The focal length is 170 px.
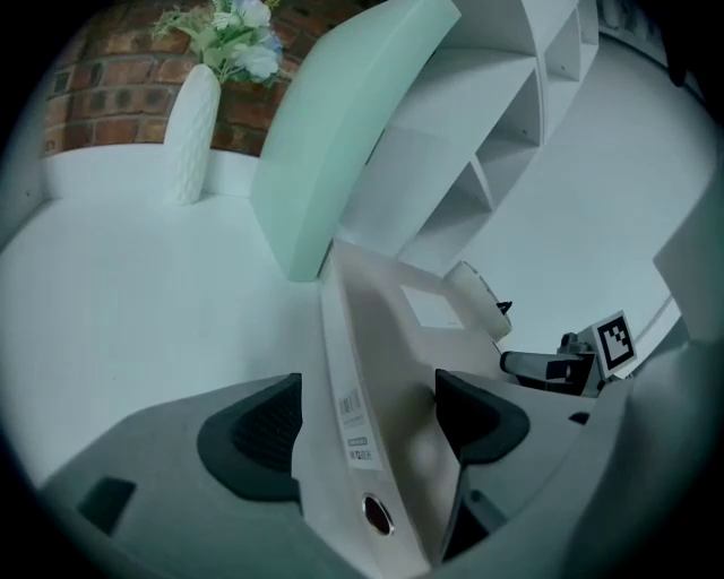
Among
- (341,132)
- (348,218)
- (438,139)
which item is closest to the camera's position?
(341,132)

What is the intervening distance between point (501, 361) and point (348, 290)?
17.7 cm

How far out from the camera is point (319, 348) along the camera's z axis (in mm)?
154

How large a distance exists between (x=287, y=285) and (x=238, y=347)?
9.0 centimetres

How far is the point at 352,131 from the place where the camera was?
0.341ft

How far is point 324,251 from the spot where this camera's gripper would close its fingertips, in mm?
132

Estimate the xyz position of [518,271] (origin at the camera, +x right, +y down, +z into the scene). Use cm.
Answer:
(48.5, -5.6, 44.1)

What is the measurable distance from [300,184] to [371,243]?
210mm

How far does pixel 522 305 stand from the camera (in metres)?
0.442

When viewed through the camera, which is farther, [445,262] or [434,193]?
[445,262]

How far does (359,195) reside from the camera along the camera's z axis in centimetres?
35.8

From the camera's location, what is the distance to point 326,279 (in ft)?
0.581

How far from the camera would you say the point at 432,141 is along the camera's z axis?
8.81 inches

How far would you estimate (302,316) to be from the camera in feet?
0.557

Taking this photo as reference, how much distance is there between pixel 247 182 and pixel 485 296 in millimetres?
489

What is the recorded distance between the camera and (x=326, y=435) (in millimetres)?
102

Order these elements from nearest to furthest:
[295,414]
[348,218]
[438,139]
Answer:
[295,414] < [438,139] < [348,218]

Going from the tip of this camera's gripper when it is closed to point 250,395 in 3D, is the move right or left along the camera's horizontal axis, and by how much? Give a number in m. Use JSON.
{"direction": "left", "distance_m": 0.051}

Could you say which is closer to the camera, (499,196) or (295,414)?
(295,414)

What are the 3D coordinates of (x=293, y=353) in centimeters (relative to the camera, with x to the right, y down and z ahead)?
(-6.4, 5.6, 13.8)

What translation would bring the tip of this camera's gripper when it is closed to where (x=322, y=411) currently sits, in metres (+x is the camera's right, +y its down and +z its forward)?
(-0.042, 0.042, 0.005)

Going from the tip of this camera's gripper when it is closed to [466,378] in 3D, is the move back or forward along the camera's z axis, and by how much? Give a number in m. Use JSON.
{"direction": "back", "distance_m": 0.038}

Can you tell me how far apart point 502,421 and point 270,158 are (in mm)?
328

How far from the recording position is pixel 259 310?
0.148 meters

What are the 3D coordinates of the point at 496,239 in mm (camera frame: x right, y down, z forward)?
(412, -161, 460)

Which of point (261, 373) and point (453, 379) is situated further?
point (261, 373)

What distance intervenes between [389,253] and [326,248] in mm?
154
